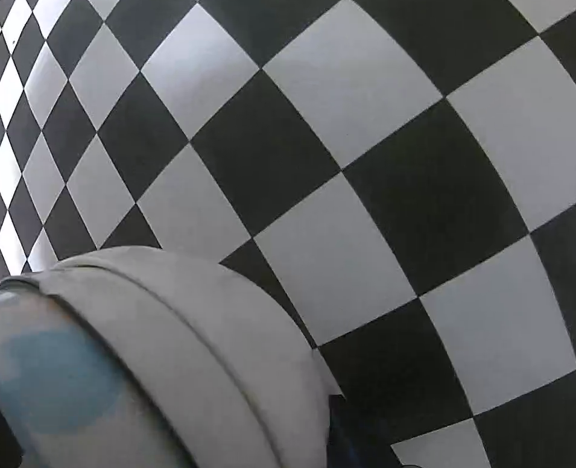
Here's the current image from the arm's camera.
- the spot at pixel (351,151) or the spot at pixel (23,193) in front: spot at pixel (351,151)
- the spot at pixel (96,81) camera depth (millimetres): 156
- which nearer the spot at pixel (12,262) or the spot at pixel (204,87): spot at pixel (204,87)
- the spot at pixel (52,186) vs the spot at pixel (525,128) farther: spot at pixel (52,186)
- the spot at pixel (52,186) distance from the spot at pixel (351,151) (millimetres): 168
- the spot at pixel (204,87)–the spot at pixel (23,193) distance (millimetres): 161
